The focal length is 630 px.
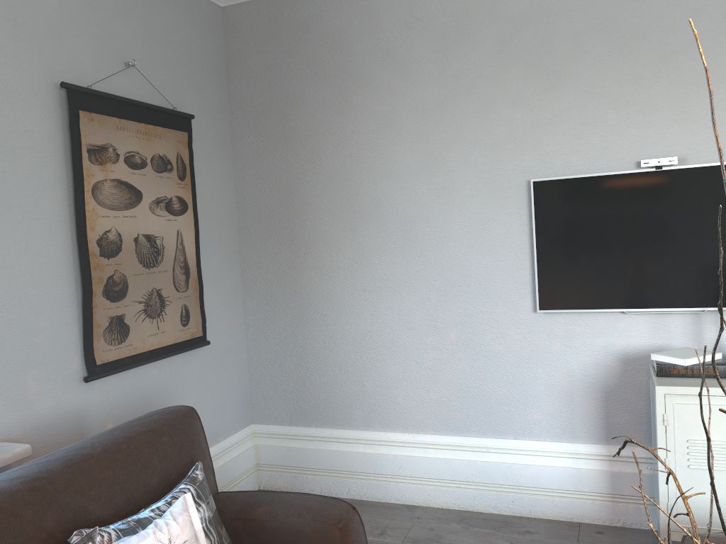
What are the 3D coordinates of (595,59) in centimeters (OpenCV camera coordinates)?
(101, -91, 275)

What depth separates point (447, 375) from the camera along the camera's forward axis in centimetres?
309

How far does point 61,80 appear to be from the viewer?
2.39 meters

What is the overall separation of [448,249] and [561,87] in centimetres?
89

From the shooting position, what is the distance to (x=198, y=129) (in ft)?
10.4

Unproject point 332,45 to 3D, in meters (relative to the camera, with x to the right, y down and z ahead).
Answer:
(-0.15, -1.13, 3.19)

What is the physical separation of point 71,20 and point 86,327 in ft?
3.92

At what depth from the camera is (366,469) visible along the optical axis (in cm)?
324

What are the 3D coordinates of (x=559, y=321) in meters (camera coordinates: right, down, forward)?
(0.90, 0.24, 2.88)

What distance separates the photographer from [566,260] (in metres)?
2.81

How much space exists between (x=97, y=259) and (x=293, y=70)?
1459 mm

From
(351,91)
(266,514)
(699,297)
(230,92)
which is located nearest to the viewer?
(266,514)

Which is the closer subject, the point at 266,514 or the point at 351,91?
the point at 266,514

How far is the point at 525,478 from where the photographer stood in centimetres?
294

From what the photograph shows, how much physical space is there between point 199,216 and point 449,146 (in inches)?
50.5

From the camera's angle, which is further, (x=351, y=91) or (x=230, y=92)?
(x=230, y=92)

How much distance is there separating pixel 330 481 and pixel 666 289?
1.91m

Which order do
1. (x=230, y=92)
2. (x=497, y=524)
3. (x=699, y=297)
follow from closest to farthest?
(x=699, y=297)
(x=497, y=524)
(x=230, y=92)

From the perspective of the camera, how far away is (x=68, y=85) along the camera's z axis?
235 centimetres

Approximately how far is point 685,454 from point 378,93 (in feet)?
6.77

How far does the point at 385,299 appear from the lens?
10.4ft

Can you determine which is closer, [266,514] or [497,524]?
[266,514]

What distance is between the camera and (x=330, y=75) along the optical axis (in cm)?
321
